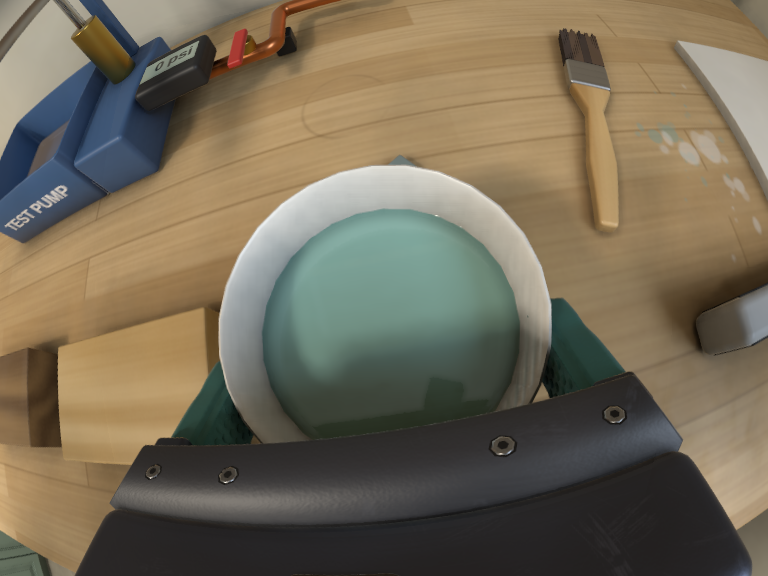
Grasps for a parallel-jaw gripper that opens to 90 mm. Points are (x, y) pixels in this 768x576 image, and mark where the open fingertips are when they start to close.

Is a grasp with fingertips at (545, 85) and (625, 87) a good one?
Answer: Yes

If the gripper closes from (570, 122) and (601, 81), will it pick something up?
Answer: No

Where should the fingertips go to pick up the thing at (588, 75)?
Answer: [[562, 106], [617, 118]]

